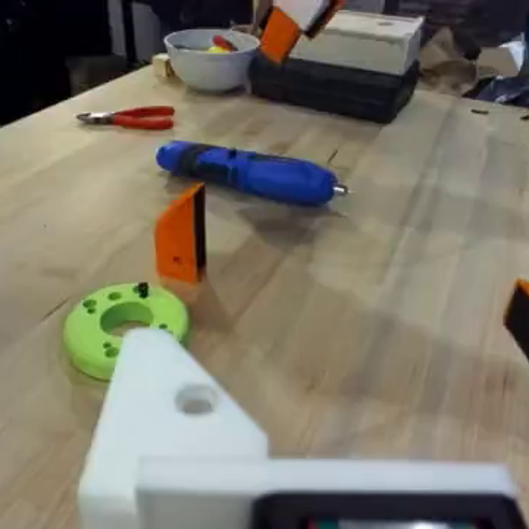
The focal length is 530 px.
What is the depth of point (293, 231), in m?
0.53
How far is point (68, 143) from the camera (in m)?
0.68
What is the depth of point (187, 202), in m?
0.42
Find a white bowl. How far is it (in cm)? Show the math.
Location: (209, 59)
Edge pixels: (169, 60), (250, 60)
Apparent size = 250 - 169 = 81 px
Physical size ≈ 12.3 cm
Depth = focal length * physical size / apparent size = 530 * 12.3 / 81 = 80.5 cm
